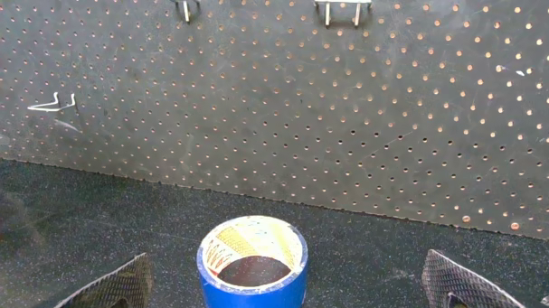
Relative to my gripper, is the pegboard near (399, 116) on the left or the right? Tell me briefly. Compared with the jaws, the pegboard near (399, 116) is off to the right.
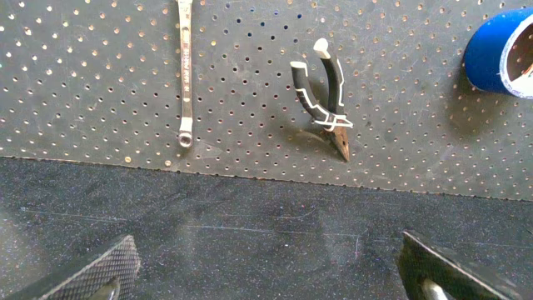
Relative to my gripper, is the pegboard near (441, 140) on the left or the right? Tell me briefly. Compared with the jaws, the pegboard near (441, 140) is off to the right.
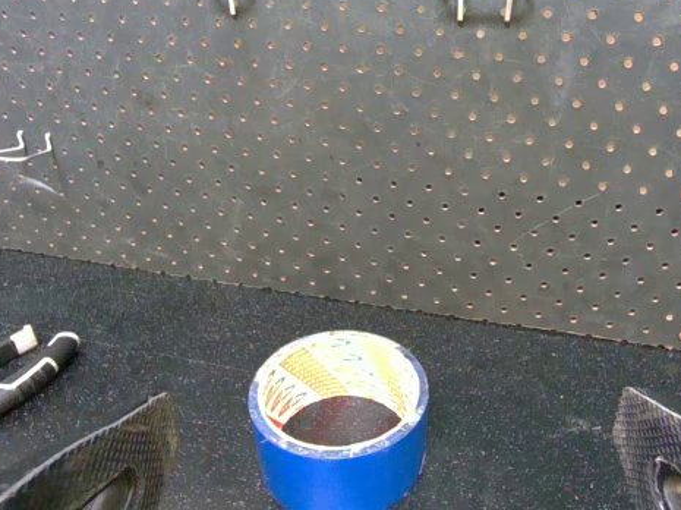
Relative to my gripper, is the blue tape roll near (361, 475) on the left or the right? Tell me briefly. Compared with the jaws, the blue tape roll near (361, 475) is off to the left.
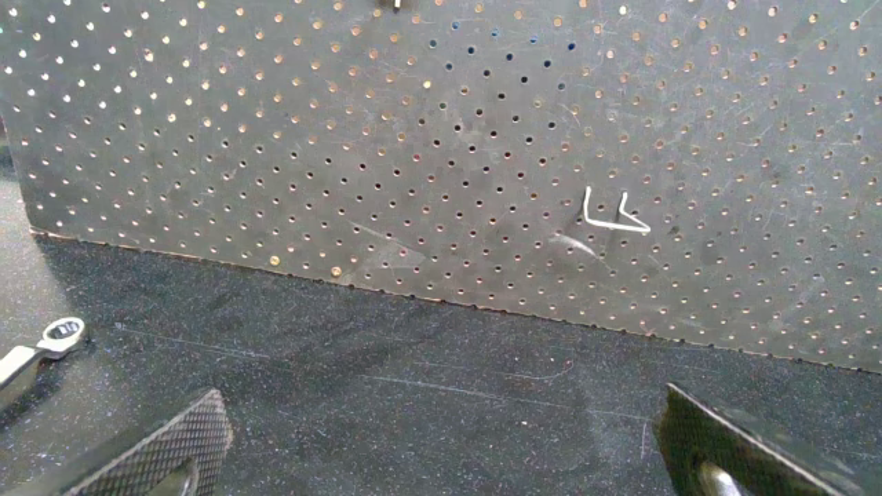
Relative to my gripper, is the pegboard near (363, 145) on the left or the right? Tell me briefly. Compared with the jaws, the pegboard near (363, 145) is off to the left.
